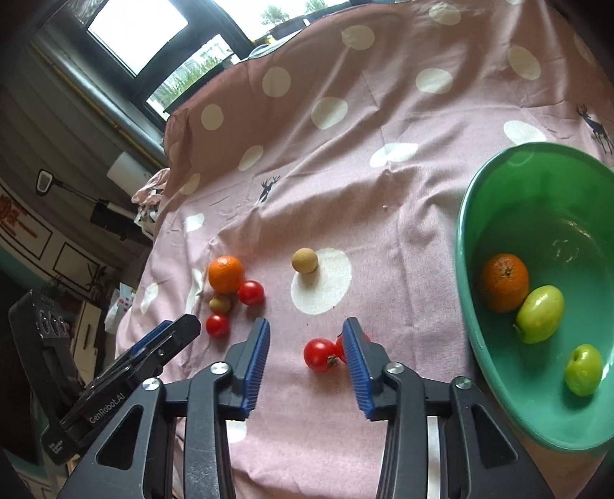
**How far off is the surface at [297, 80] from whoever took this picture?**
About 14.8 inches.

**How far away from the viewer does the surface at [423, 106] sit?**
About 10.7 inches.

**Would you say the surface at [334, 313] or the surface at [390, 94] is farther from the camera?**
The surface at [390, 94].

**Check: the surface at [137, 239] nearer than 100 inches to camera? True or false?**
True.

